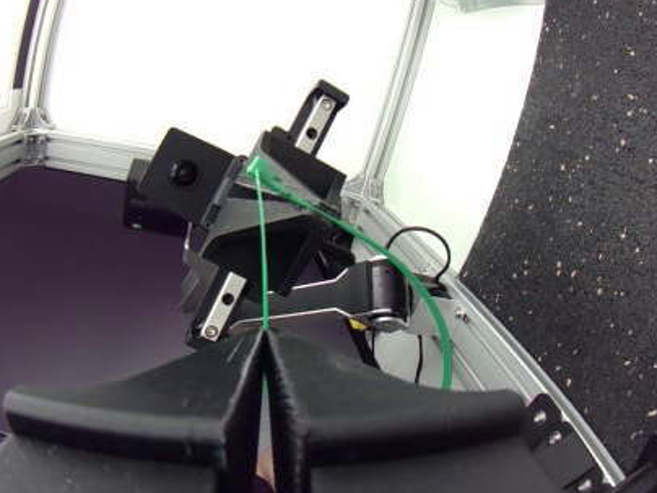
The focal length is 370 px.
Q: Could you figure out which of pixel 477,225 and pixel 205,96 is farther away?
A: Comparing pixel 205,96 and pixel 477,225, the more distant object is pixel 205,96.
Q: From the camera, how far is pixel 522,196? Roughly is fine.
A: The distance from the camera to pixel 522,196 is 0.41 m.
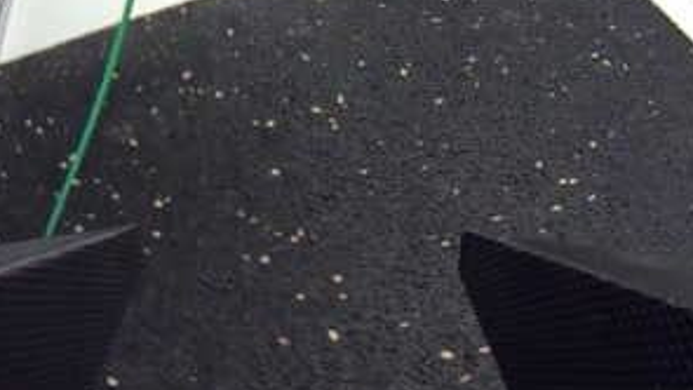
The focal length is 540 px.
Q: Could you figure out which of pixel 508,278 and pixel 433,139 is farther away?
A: Comparing pixel 433,139 and pixel 508,278, the more distant object is pixel 433,139.
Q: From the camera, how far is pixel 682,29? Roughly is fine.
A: The distance from the camera to pixel 682,29 is 0.39 m.
